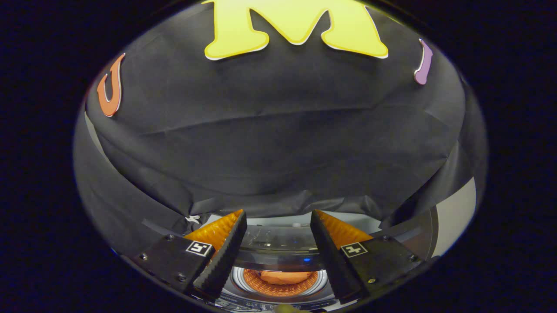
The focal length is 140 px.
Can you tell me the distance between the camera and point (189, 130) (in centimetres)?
33.0

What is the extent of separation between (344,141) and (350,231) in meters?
0.376

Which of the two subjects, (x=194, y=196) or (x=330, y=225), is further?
(x=194, y=196)

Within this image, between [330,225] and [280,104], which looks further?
[280,104]

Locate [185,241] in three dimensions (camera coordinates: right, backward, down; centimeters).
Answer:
(-6.9, -6.2, 6.8)

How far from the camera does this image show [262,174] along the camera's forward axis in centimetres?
54.9

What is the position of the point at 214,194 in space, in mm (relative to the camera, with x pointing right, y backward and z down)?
(-399, -728, 246)

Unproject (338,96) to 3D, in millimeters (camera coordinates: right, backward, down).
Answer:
(132, -279, -164)

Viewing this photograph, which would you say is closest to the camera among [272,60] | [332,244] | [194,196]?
[332,244]

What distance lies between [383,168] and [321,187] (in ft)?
1.158

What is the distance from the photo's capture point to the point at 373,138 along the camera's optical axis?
1.362 ft

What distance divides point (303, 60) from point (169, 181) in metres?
0.865

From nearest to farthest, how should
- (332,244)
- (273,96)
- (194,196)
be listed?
(332,244) → (273,96) → (194,196)

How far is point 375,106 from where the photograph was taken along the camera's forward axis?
0.996ft

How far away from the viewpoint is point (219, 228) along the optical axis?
10.0cm

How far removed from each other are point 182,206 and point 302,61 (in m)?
1.238

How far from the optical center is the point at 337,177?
1.995 ft

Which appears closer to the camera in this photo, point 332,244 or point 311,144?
point 332,244

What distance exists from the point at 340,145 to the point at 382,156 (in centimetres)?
27.0

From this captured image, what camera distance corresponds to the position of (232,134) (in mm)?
360

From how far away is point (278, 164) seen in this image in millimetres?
496

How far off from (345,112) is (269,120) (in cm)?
19.8

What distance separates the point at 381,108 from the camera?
31.1cm
